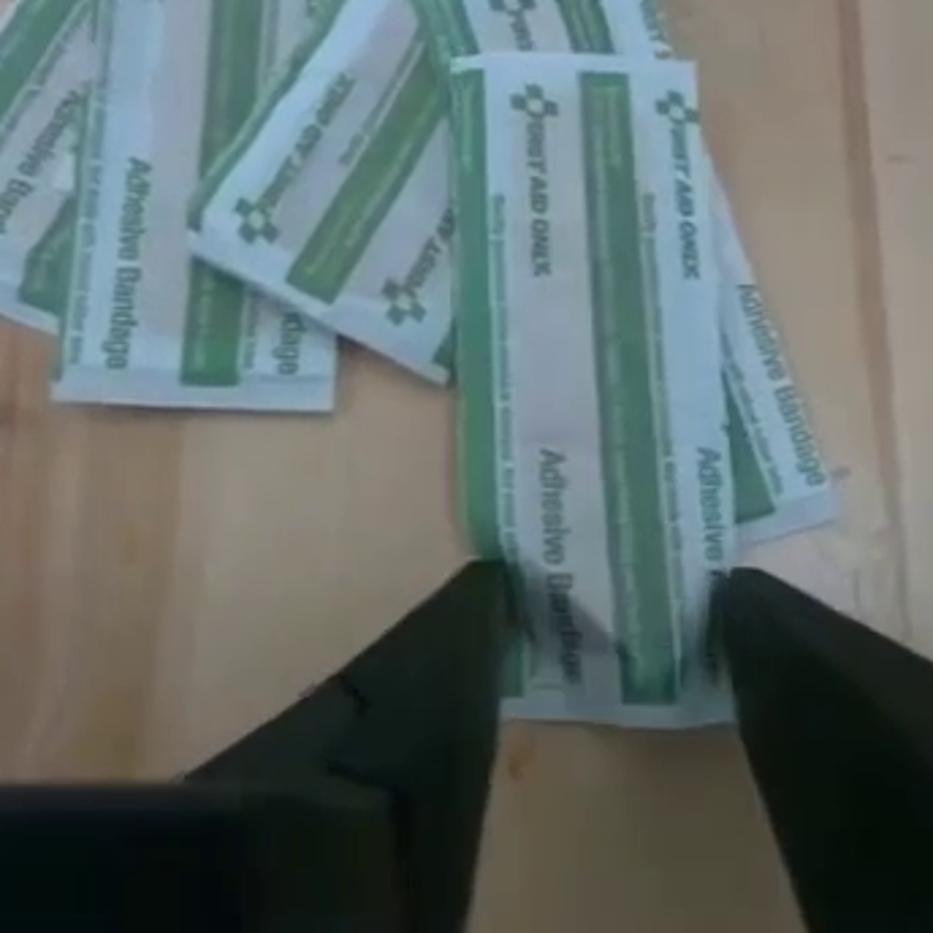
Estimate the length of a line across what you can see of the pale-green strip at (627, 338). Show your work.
Actual size ≈ 7.6 cm
Edges: (609, 73), (652, 703)
Size in the image = √((652 − 609)² + (703 − 73)²) = 631 px
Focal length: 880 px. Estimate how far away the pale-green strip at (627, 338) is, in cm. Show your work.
Distance = focal length × actual size / size in the image = 880 × 7.6 / 631 = 10.6 cm
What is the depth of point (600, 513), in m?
0.100
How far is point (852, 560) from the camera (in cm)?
10.2
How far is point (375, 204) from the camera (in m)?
0.105
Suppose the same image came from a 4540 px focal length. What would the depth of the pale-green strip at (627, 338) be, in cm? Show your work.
Distance = focal length × actual size / size in the image = 4540 × 7.6 / 631 = 54.7 cm
